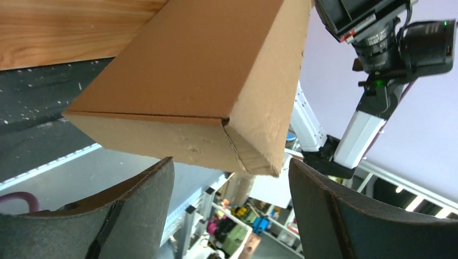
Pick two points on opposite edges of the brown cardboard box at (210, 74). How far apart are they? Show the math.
True size ≈ 17.8 cm
Edges: (117, 57), (295, 90)
Size in pixels = sqrt((295 - 117)^2 + (90 - 57)^2) = 181 px
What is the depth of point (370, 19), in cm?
30.0
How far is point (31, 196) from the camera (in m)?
0.29
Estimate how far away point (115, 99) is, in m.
0.18
